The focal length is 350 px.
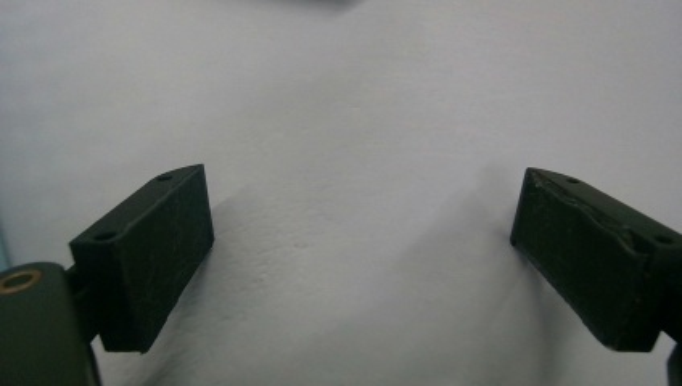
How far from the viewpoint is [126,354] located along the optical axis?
0.085 m

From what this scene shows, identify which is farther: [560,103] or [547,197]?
[560,103]

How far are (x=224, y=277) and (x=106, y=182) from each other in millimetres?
49

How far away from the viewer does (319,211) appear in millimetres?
105

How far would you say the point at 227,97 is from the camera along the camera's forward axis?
12.1cm

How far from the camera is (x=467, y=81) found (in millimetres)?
129

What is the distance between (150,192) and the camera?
7.4 centimetres

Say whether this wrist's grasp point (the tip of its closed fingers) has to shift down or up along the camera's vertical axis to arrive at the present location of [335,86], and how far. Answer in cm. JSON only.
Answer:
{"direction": "up", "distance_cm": 3.4}

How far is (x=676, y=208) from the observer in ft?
0.359

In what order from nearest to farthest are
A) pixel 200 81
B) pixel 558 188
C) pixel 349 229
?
pixel 558 188, pixel 349 229, pixel 200 81

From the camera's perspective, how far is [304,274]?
0.096m

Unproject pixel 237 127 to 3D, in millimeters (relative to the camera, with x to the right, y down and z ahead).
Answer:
(-35, -22, 116)

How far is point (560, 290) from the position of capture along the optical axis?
0.076m

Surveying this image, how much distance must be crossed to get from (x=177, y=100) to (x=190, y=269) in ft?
0.218

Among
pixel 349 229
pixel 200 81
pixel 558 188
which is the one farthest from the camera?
pixel 200 81

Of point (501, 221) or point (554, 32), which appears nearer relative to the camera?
point (501, 221)

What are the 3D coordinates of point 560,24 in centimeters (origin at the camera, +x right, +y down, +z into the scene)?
(9.1, -7.0, 14.3)

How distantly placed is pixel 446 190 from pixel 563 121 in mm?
54

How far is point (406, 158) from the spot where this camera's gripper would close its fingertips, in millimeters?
19

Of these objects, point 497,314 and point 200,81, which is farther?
point 200,81

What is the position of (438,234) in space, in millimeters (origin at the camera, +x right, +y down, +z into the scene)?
(29, 12, 103)

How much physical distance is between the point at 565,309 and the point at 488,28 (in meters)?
0.109

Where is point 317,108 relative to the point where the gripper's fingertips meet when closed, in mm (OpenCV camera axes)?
(-13, -25, 13)

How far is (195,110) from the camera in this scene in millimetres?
119

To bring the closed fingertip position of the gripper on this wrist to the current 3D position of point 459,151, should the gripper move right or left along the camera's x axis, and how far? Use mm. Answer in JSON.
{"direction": "right", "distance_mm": 34}

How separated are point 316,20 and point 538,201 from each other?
0.107 metres
